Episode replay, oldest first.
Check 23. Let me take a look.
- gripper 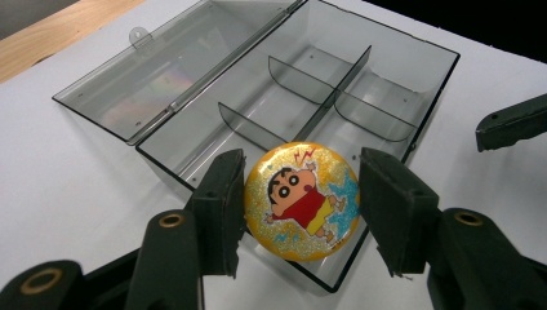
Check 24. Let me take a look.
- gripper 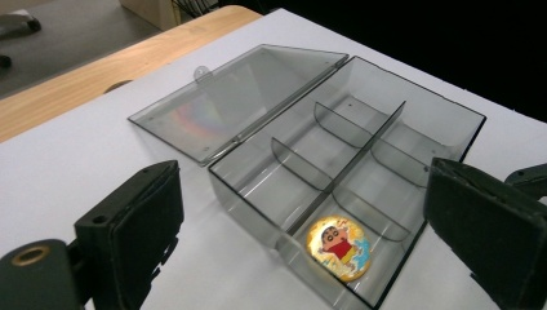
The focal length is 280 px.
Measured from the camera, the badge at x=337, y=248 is eighteen centimetres away.
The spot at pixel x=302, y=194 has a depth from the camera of twenty-two centimetres.
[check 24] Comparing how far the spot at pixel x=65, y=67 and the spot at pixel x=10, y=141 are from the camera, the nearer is the spot at pixel x=10, y=141.
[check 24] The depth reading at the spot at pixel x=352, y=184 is twenty-two centimetres.
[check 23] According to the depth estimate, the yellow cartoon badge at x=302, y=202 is nine centimetres from the camera.
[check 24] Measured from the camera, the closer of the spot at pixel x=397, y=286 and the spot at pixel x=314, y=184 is the spot at pixel x=397, y=286.
